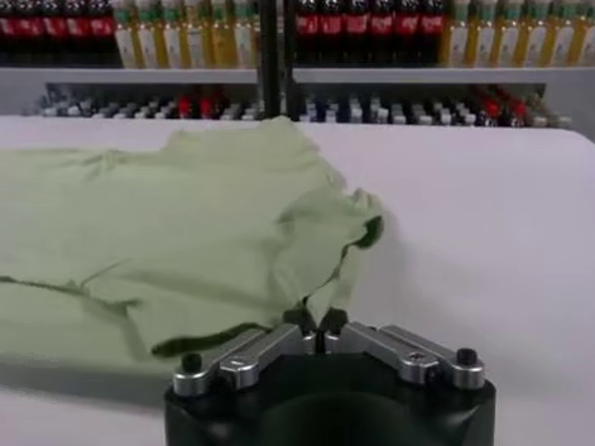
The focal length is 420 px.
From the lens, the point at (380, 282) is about 30.4 centimetres away.
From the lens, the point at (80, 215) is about 37.6 centimetres away.
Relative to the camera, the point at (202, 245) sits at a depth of 32.3 centimetres.
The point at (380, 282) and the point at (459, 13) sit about 111.9 centimetres from each other.
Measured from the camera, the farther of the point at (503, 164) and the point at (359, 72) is the point at (359, 72).
